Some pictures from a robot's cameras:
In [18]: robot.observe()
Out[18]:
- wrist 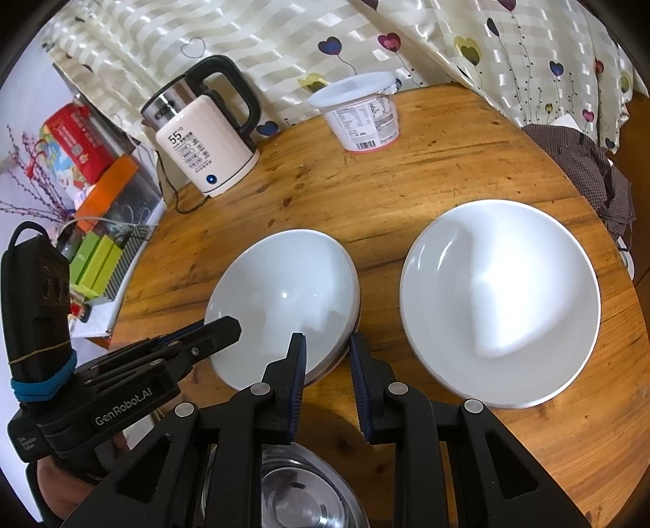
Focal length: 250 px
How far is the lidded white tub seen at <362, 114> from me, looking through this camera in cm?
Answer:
Roughly 24.7 cm
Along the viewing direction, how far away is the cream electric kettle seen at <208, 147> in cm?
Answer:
Roughly 35.3 cm
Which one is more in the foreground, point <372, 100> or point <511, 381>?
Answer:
Point <511, 381>
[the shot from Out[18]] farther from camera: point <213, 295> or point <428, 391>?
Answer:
Point <213, 295>
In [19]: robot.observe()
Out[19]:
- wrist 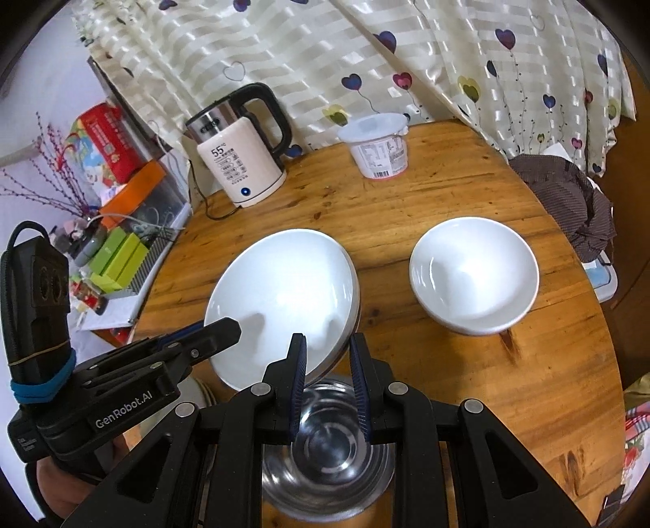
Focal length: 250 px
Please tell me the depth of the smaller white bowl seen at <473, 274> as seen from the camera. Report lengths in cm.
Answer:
Roughly 20.5 cm
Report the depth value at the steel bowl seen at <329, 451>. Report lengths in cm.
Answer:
Roughly 18.1 cm
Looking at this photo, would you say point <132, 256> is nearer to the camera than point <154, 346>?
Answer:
No
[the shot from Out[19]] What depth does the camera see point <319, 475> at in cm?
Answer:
Roughly 16.9 cm
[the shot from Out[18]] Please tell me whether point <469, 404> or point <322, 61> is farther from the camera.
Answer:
Point <322, 61>
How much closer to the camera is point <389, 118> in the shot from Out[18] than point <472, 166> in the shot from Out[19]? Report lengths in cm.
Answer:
7.0 cm
